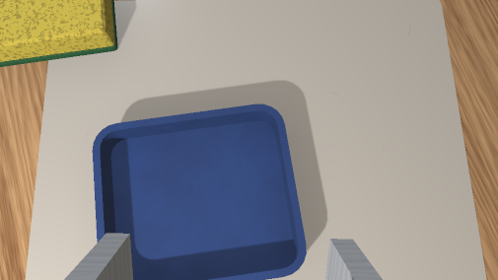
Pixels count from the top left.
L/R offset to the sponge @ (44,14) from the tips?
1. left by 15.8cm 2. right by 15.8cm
1
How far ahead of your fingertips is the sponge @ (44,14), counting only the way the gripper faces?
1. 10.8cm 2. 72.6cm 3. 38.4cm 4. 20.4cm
4
